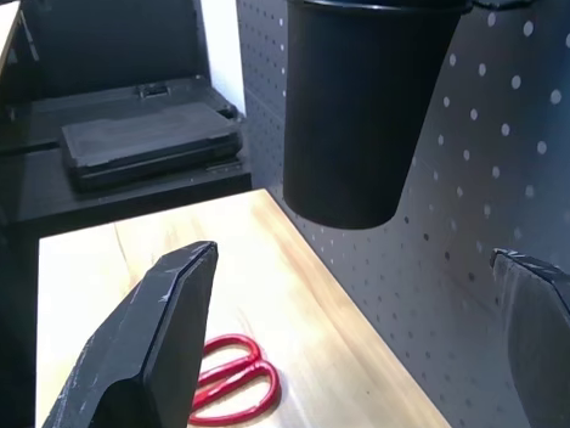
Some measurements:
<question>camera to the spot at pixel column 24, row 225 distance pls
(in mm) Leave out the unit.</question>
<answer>826</answer>
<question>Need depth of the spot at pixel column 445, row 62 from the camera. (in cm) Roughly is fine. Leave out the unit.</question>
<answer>28</answer>
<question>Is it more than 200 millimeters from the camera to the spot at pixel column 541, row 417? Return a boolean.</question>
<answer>False</answer>
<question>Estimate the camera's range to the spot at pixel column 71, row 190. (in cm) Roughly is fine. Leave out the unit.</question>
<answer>91</answer>
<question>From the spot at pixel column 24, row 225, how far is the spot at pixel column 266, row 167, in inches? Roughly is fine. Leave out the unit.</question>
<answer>18</answer>
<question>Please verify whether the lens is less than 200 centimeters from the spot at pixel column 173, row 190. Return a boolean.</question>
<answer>True</answer>
